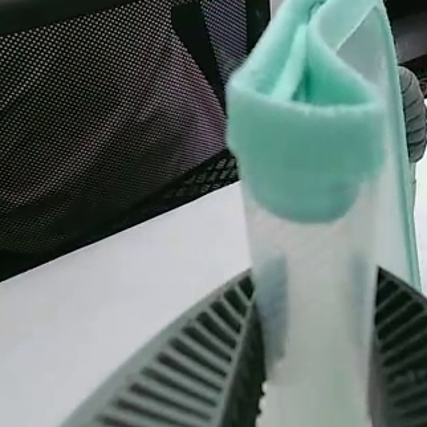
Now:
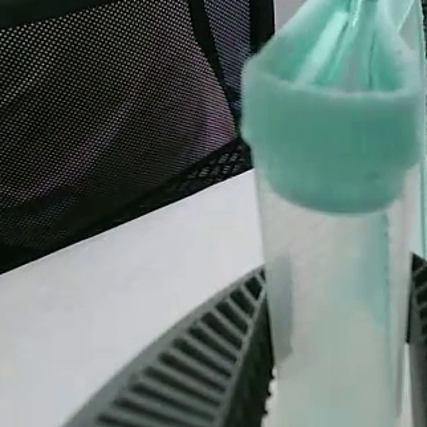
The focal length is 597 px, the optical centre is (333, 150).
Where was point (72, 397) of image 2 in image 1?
[69, 403]
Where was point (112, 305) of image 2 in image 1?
[109, 312]
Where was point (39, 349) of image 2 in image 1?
[36, 356]
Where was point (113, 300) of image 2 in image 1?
[110, 306]
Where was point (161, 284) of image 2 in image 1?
[158, 290]
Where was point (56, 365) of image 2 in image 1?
[53, 372]
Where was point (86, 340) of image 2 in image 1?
[84, 346]
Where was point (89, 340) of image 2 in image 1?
[86, 346]
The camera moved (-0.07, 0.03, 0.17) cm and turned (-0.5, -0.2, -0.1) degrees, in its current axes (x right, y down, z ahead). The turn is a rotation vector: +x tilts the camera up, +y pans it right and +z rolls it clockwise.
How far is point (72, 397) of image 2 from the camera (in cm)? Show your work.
Same point in image 1: (69, 403)
Lens distortion: small
With the camera's turn undone = (69, 403) rotated by (0.5, 0.2, 0.1) degrees = (72, 396)
Disparity in y = 396 - 397 = -1 px, too small to triangulate
Depth by eye ~ 33.1 cm
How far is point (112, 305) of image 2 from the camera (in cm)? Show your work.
Same point in image 1: (109, 312)
Lens distortion: small
With the camera's turn undone = (109, 312) rotated by (0.5, 0.2, 0.1) degrees = (112, 306)
Disparity in y = 306 - 305 = 1 px, too small to triangulate
Depth by eye ~ 39.2 cm
